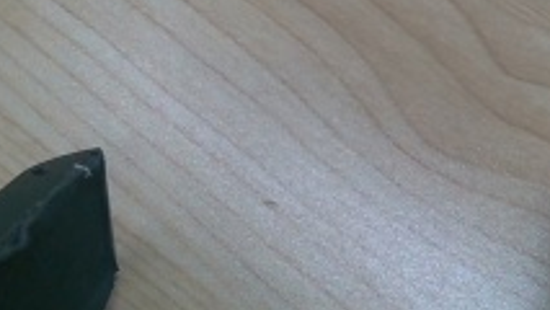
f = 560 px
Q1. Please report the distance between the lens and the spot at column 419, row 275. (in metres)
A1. 0.100

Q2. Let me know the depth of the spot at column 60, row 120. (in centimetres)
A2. 11.8

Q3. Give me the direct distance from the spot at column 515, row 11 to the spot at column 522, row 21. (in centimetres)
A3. 0.3

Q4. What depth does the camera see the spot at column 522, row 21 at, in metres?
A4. 0.122

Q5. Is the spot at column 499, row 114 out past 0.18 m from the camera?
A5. No.

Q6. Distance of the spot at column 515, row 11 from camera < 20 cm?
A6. Yes.

